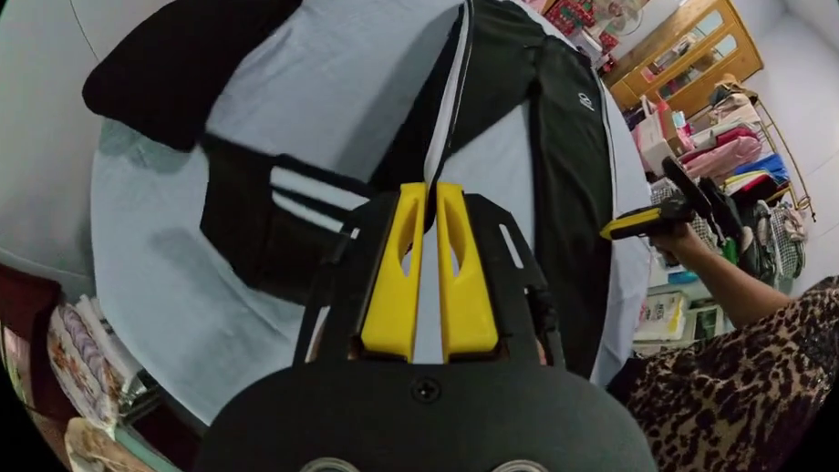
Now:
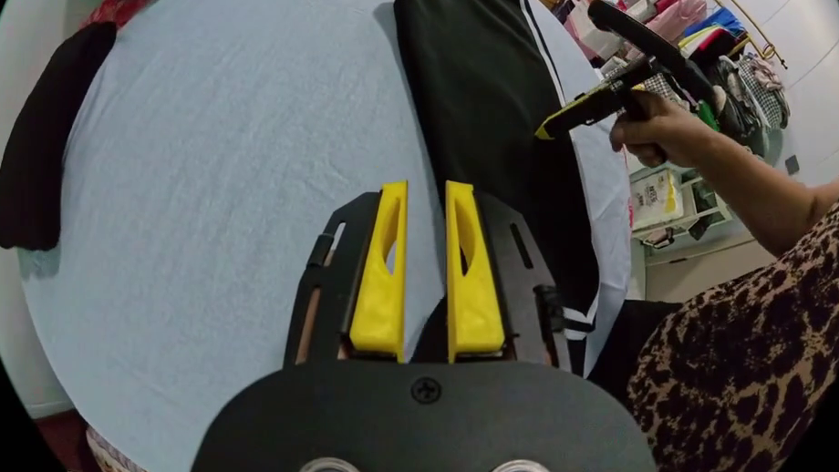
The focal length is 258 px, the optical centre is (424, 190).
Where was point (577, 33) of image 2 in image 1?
[640, 144]
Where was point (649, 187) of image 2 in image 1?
[659, 304]
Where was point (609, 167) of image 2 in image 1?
[637, 270]
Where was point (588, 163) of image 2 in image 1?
[624, 262]
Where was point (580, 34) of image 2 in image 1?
[643, 146]
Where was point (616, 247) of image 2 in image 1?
[623, 329]
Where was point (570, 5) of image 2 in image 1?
[642, 115]
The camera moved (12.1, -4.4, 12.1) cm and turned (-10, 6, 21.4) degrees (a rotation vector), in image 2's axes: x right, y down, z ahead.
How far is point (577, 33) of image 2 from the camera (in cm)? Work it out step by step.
In image 1: (640, 144)
Lens distortion: too large to triangulate
Depth by eye ~ 197.5 cm
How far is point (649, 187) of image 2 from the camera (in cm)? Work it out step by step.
In image 1: (659, 304)
Lens distortion: too large to triangulate
Depth by eye ~ 142.0 cm
